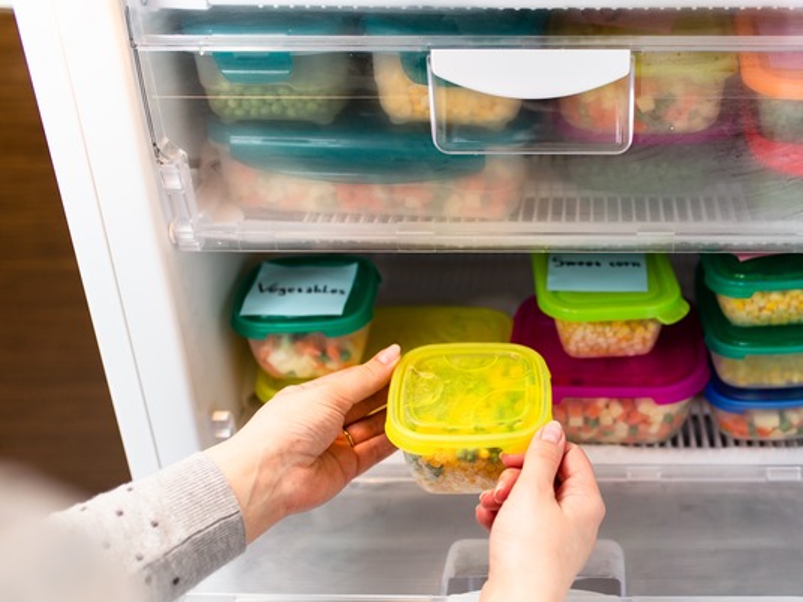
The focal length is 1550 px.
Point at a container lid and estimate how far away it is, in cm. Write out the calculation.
Pixel: (345, 150)
Opposite edges: (207, 135), (483, 162)
Size in the image = √((483 - 207)² + (162 - 135)²) = 277 px
Actual size ≈ 16.2 cm
Distance from the camera = focal length · actual size / size in the image = 1550 · 16.2 / 277 = 90.6 cm
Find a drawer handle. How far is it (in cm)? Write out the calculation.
Pixel: (531, 71)
Opposite edges: (430, 69), (631, 71)
Size in the image = √((631 - 430)² + (71 - 69)²) = 201 px
Actual size ≈ 11.1 cm
Distance from the camera = focal length · actual size / size in the image = 1550 · 11.1 / 201 = 85.6 cm
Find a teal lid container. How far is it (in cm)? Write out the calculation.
Pixel: (312, 324)
Opposite edges: (231, 318), (379, 285)
Size in the image = √((379 - 231)² + (318 - 285)²) = 152 px
Actual size ≈ 9.6 cm
Distance from the camera = focal length · actual size / size in the image = 1550 · 9.6 / 152 = 97.9 cm
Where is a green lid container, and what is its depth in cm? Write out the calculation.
Pixel: (614, 303)
Opposite edges: (537, 295), (688, 303)
Size in the image = √((688 - 537)² + (303 - 295)²) = 151 px
Actual size ≈ 9.5 cm
Distance from the camera = focal length · actual size / size in the image = 1550 · 9.5 / 151 = 97.5 cm
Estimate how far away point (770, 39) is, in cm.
85.3
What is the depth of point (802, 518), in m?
0.972
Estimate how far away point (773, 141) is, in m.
0.902
